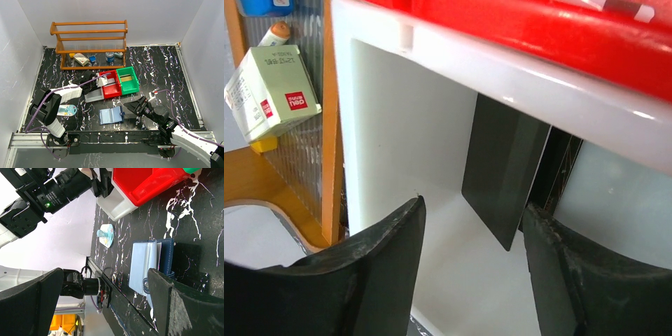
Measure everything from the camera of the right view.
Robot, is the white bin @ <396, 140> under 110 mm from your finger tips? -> Yes
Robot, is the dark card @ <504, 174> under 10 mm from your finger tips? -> No
